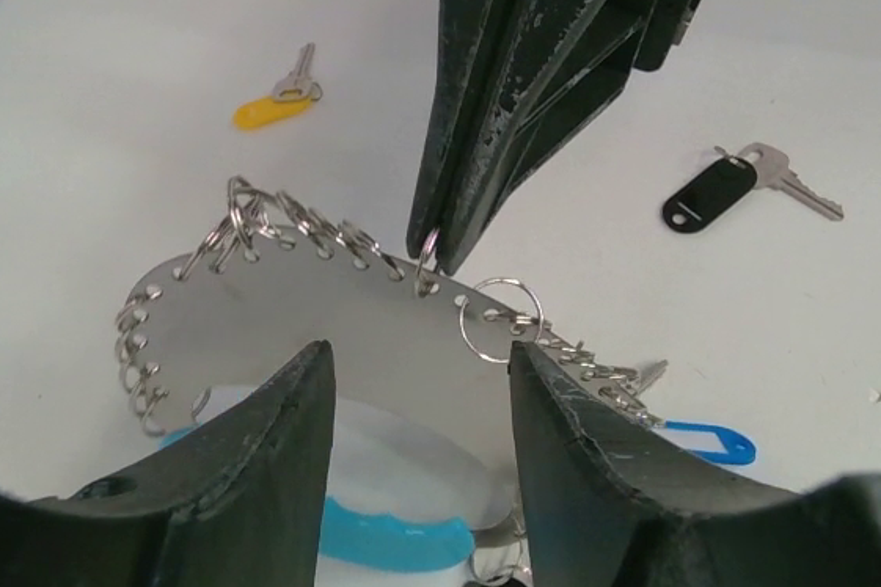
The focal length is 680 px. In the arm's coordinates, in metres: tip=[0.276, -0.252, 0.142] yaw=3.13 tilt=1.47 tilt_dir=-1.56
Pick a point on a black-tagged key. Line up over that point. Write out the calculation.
Black-tagged key: pixel (734, 185)
Where the gripper would land: (460, 437)
Error right in the picture ≈ 0.116 m
Error up in the picture ≈ 0.135 m
Picture right, in the arm's axes = (cos(yaw), sin(yaw)) = (cos(3.13), sin(3.13)) = (-1.000, 0.012)
Picture up, in the arm's axes = (-sin(yaw), cos(yaw)) = (-0.012, -1.000)
Move = error right · picture right + error up · picture up = 0.116 · (-1.000, 0.012) + 0.135 · (-0.012, -1.000) = (-0.118, -0.134) m
Goal = tip + move = (0.276, -0.252) + (-0.118, -0.134) = (0.158, -0.386) m
Length of the move = √((-0.118)² + (-0.134)²) = 0.179 m
Already lined up (within 0.02 m)? 0.179 ≥ 0.02, so no
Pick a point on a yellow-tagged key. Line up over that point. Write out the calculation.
Yellow-tagged key: pixel (275, 98)
Where the gripper would land: (460, 437)
Error right in the picture ≈ -0.116 m
Error up in the picture ≈ 0.239 m
Picture right, in the arm's axes = (cos(yaw), sin(yaw)) = (cos(3.13), sin(3.13)) = (-1.000, 0.012)
Picture up, in the arm's axes = (-sin(yaw), cos(yaw)) = (-0.012, -1.000)
Move = error right · picture right + error up · picture up = -0.116 · (-1.000, 0.012) + 0.239 · (-0.012, -1.000) = (0.113, -0.240) m
Goal = tip + move = (0.276, -0.252) + (0.113, -0.240) = (0.389, -0.492) m
Length of the move = √(0.113² + (-0.240)²) = 0.265 m
Already lined up (within 0.02 m)? 0.265 ≥ 0.02, so no
